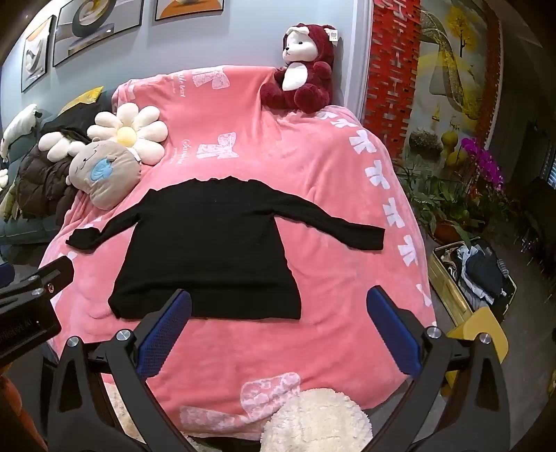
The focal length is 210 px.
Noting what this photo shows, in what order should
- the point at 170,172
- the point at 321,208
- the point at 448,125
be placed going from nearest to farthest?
1. the point at 321,208
2. the point at 170,172
3. the point at 448,125

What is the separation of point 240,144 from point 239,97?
33.0 cm

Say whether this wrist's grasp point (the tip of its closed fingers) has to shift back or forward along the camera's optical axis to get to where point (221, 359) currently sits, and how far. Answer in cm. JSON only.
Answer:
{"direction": "forward", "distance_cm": 17.4}

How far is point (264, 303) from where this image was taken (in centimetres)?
38.0

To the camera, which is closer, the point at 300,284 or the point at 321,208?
the point at 300,284

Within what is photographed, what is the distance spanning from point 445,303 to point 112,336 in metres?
1.339

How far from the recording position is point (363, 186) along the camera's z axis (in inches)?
27.52

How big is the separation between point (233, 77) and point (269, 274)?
1.213 meters

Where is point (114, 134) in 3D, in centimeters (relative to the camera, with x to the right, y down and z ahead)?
(-90.0, -50.4, 84.2)

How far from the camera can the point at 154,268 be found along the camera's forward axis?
1.325 feet

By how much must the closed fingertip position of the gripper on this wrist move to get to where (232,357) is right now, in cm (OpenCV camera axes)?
(-7.8, 18.8, 17.9)

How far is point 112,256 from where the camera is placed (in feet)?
1.466

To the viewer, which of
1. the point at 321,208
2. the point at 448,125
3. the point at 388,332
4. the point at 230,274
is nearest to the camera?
the point at 388,332

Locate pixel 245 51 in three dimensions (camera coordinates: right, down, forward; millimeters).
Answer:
(-206, -1134, 1041)

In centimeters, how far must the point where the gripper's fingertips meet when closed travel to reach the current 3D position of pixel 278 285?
28.8

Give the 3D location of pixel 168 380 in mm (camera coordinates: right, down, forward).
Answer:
(-188, 266, 259)

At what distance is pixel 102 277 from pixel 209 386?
0.378 metres

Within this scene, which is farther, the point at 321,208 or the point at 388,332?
the point at 321,208

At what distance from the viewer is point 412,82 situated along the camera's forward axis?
830 mm

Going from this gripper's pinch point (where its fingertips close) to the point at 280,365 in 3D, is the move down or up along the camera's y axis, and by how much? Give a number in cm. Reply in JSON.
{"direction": "down", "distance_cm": 20.1}

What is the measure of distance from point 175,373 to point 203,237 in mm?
314

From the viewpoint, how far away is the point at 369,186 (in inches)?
27.16

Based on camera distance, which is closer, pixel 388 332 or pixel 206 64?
pixel 388 332

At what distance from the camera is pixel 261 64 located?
3.654 ft

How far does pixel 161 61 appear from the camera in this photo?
0.967m

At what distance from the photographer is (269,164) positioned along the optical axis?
0.927 metres

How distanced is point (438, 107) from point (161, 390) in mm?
1763
